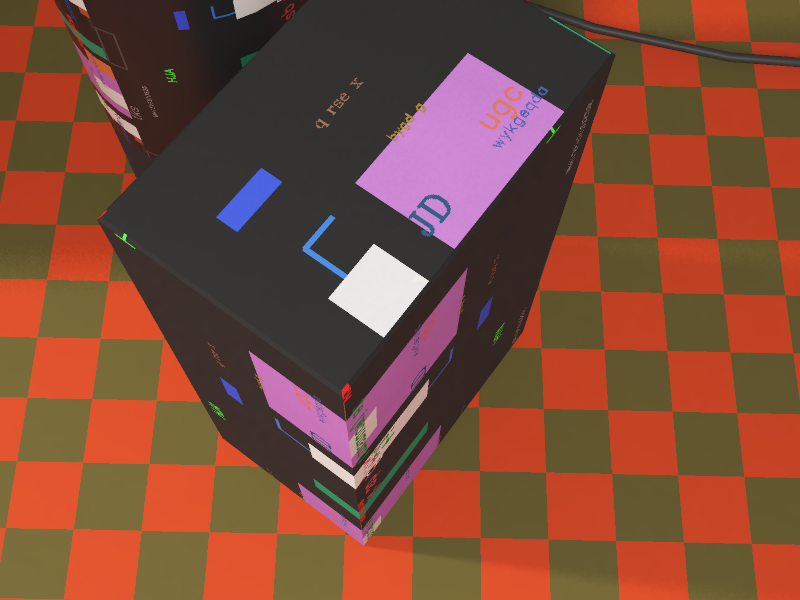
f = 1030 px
Between the spot at [613, 564] and the box seen at [362, 232], the one that lies farther from the camera is the spot at [613, 564].
Relative to the camera, the spot at [476, 114] sits at a depth of twenty-one centimetres.
Measured point to point, the spot at [75, 471] and the box seen at [362, 232] are nineteen centimetres apart.
The range from the camera to the spot at [150, 191] is twenty centimetres.
The spot at [136, 128] lies at a distance from the spot at [150, 191] of about fourteen centimetres.
The distance between the camera and the spot at [577, 17] comes out to forty-two centimetres.
The z-distance from the camera to the spot at [75, 471] is thirty-five centimetres.
The camera is separated from the spot at [157, 96] by thirty-one centimetres.
